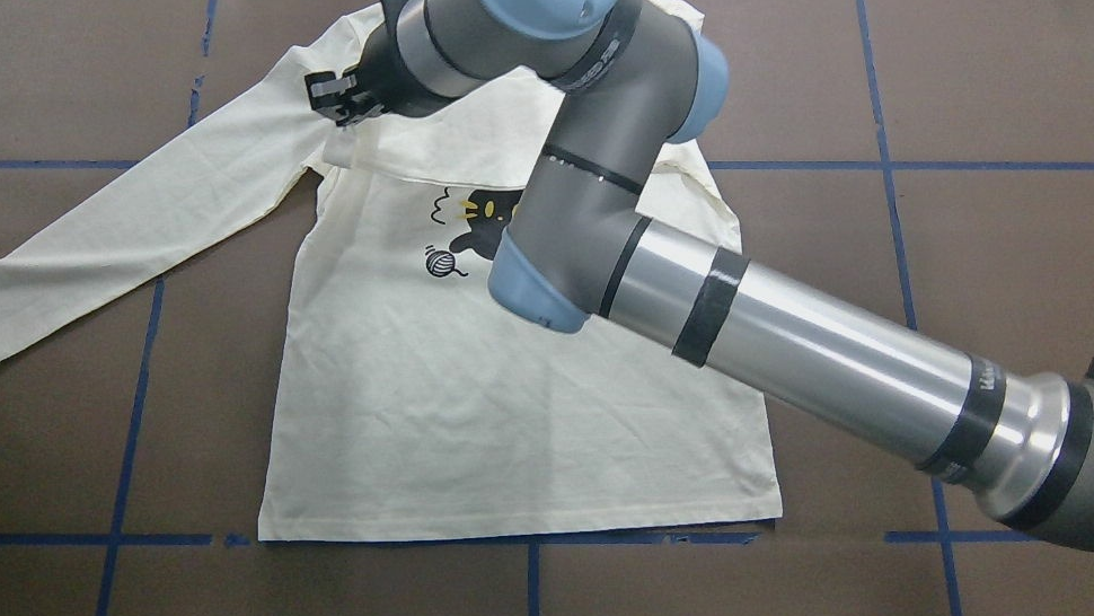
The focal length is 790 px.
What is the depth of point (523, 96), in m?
0.913
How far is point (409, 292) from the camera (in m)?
0.840
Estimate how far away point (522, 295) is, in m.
0.515
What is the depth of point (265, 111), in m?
0.912
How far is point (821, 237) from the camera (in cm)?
86.9
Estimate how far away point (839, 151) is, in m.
0.907
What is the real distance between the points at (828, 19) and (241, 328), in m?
0.776
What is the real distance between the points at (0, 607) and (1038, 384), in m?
0.879
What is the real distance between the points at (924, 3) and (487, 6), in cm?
74.9
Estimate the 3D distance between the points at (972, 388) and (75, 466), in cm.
78.9
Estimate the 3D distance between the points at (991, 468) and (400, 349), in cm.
54.9
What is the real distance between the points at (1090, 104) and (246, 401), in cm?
101.1
